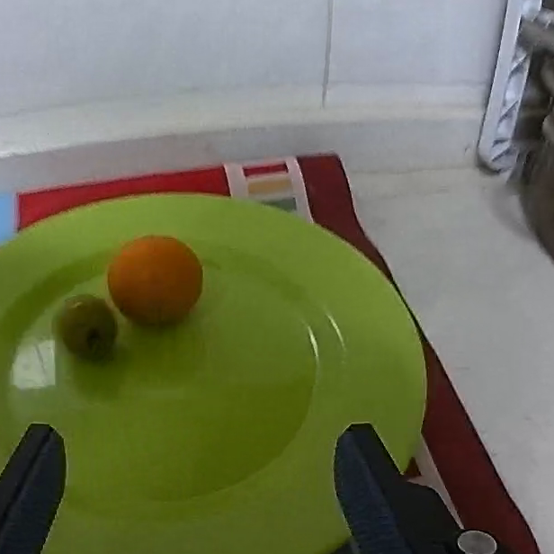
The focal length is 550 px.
**Does the small green fruit located at [84, 320] measure under 6.7 cm across?**
yes

**Which way, right or left, should the small green fruit located at [84, 320] be shifted to be centred horizontally in the image?**
right

**From the camera's view, does the small green fruit located at [84, 320] sit to the right or to the left of the green plate located at [203, 434]?**
left

**Using the small green fruit located at [84, 320] as the anchor, which vertical direction in the image is the green plate located at [203, 434]? Answer up or down.**
down

